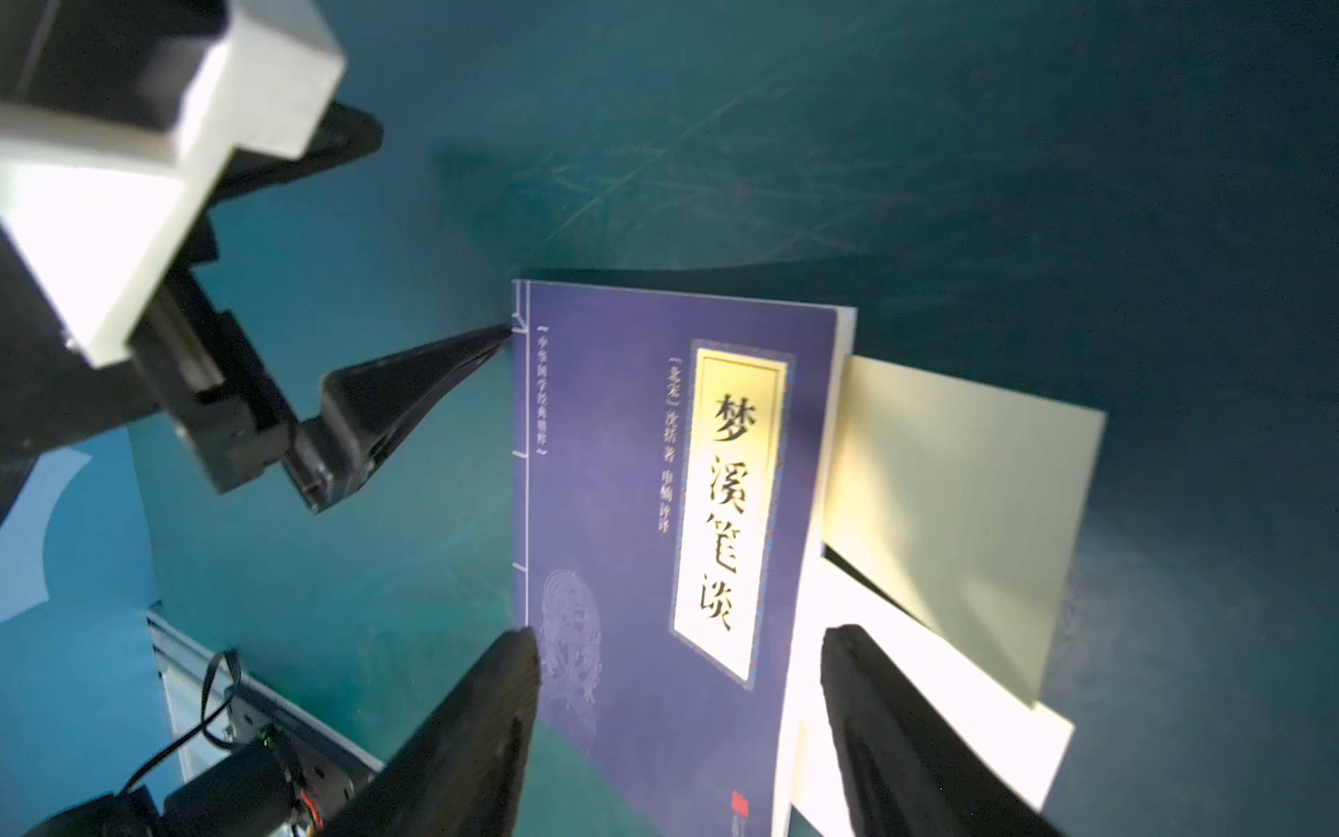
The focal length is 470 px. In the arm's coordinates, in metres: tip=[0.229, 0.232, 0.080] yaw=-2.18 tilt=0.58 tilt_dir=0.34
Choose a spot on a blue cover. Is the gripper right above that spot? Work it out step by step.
Blue cover: at (676, 725)
Where the gripper would land: (758, 556)
Offset right in the image ≈ -0.030 m
Offset up in the image ≈ -0.069 m
Image right, in the arm's axes = (cos(yaw), sin(yaw)) = (cos(-2.18), sin(-2.18)) = (-0.572, -0.820)
Image up, in the arm's axes = (-sin(yaw), cos(yaw)) = (0.820, -0.572)
Move = offset right × image right + offset up × image up = -0.030 × (-0.572, -0.820) + (-0.069) × (0.820, -0.572) = (-0.039, 0.064) m
Goal = tip + move = (0.229, 0.232) + (-0.039, 0.064) = (0.190, 0.296) m
Length of the move = √((-0.039)² + 0.064²) = 0.075 m
Lined up (within 0.02 m)? 0.075 ≥ 0.02, so no
